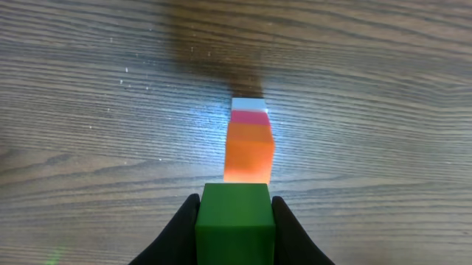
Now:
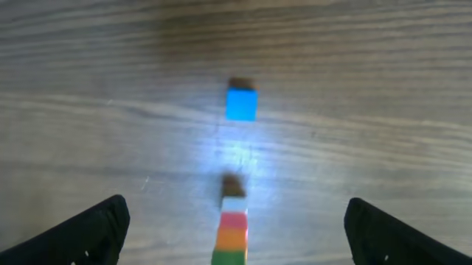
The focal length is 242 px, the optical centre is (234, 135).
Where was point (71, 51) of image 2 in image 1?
out of view
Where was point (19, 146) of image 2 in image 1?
out of view
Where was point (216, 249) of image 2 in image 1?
[228, 141]
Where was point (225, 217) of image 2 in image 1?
[237, 114]
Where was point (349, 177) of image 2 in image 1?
[410, 71]
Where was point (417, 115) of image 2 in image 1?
out of view
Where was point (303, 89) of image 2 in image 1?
out of view
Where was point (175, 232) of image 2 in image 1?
[169, 146]
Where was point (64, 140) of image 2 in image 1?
out of view
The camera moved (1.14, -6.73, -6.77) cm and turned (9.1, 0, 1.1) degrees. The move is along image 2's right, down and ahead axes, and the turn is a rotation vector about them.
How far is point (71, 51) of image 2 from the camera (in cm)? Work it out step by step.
In image 1: out of view, so can't triangulate
Depth ≈ 22.8 cm
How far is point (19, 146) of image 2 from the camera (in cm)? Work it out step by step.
In image 1: out of view, so can't triangulate
Depth ≈ 25.0 cm
